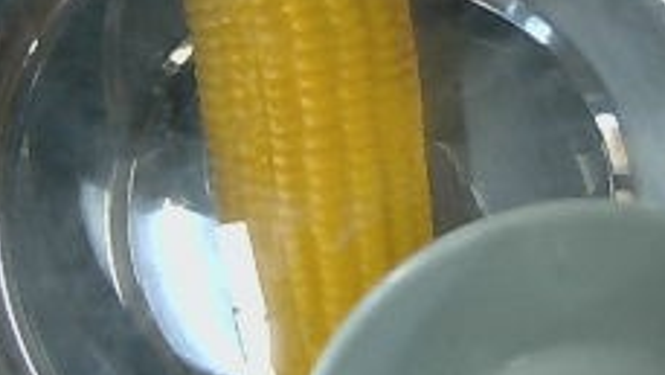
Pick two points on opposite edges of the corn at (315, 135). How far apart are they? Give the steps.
True span: about 4.5 cm
Endpoints: (209, 144), (423, 127)
Apparent span = sqrt((423 - 209)^2 + (144 - 127)^2) = 215 px
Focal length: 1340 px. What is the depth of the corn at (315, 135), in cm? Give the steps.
Depth = focal length * true span / apparent span = 1340 * 4.5 / 215 = 28.0 cm
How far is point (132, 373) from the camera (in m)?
0.266
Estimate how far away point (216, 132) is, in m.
0.273
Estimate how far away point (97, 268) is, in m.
0.267
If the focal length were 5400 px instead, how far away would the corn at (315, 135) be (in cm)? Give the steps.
Depth = focal length * true span / apparent span = 5400 * 4.5 / 215 = 113.0 cm
